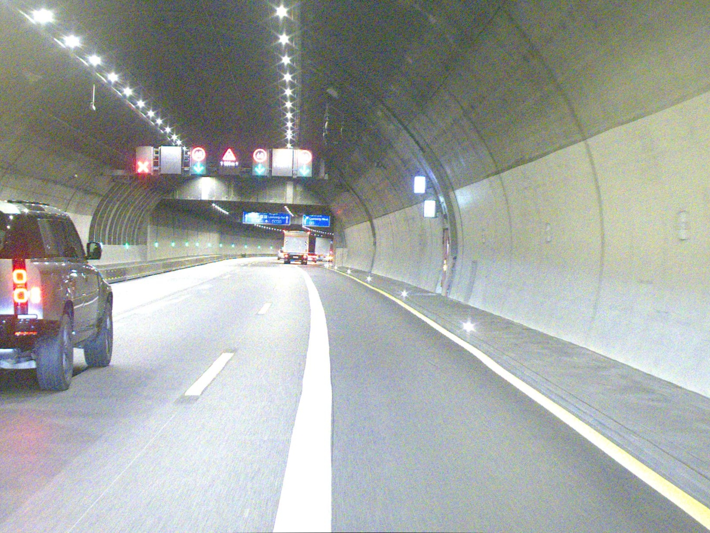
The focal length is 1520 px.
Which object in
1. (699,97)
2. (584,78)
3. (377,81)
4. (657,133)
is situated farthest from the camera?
(377,81)

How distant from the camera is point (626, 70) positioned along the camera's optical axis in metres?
18.1

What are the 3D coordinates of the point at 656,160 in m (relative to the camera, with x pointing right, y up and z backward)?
(3.64, 1.27, -18.35)

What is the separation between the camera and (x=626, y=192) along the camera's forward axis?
20651mm

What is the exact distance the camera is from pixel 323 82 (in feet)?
172

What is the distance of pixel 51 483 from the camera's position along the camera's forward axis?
9618 mm

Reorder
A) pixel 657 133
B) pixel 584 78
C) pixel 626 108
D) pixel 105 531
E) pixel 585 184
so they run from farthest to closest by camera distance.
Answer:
1. pixel 585 184
2. pixel 584 78
3. pixel 626 108
4. pixel 657 133
5. pixel 105 531

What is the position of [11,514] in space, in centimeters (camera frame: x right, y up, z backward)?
(-191, -137, -844)

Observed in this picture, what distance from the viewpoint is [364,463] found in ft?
35.4

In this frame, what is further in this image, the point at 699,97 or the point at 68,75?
the point at 68,75

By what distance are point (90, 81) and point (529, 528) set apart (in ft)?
157

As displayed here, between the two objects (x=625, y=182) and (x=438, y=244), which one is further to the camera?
(x=438, y=244)

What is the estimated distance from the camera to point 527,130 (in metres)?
27.3

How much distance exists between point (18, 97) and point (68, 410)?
3789 cm

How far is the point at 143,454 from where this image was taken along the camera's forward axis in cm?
1094

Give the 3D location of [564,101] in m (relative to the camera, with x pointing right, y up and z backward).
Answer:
(3.10, 2.41, -22.47)

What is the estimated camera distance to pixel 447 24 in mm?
26982

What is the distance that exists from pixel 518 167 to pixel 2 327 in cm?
1831

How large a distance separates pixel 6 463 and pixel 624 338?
37.6ft

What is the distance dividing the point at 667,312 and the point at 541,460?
7333 mm

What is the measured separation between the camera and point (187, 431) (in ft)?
40.4

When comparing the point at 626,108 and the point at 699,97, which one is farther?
the point at 626,108

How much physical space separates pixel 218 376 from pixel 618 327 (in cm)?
612
